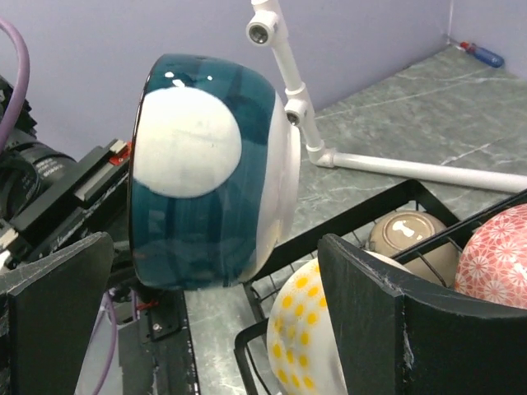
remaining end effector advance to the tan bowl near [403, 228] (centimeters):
17.3
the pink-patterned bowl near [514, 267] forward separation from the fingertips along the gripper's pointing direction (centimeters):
1.2
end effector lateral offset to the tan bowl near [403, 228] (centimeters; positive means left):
-22.2
